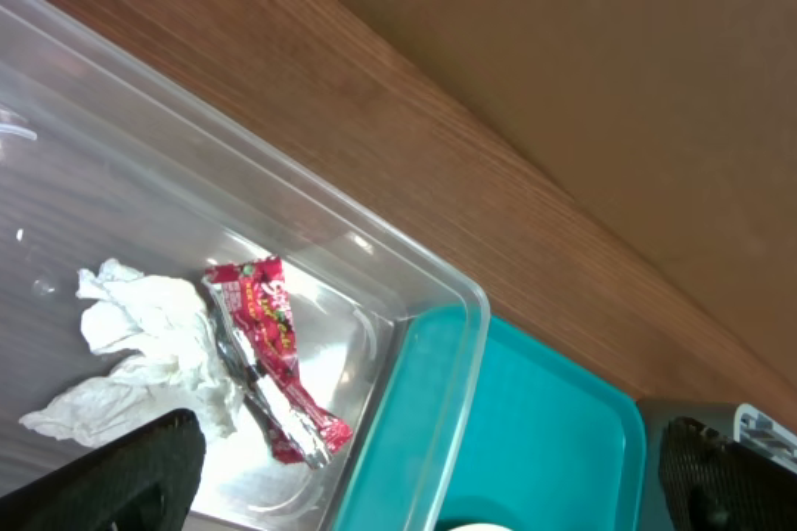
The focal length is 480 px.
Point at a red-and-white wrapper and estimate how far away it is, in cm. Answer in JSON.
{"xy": [309, 434], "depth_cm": 28.1}
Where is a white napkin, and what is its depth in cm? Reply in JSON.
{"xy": [145, 317], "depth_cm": 26.9}
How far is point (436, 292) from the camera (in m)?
0.32
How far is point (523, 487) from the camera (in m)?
0.41
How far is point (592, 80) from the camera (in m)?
0.40
